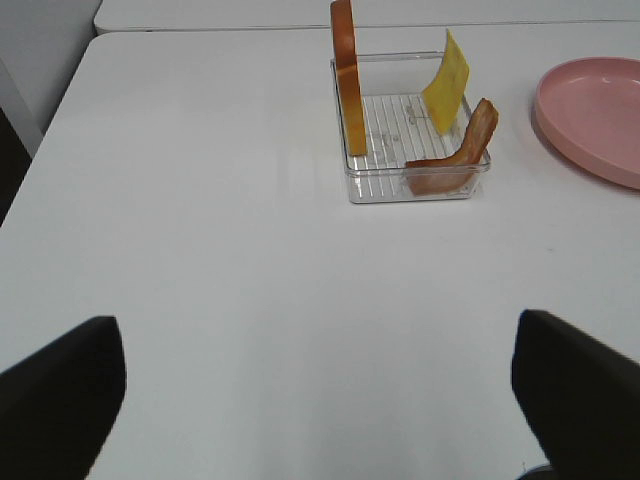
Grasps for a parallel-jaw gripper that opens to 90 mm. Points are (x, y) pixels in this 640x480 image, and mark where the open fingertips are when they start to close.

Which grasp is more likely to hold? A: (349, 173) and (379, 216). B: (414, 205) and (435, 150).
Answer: B

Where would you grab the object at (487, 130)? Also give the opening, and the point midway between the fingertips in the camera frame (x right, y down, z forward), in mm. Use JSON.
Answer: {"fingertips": [[400, 158], [432, 199]], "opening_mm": 61, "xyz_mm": [96, -39, 485]}

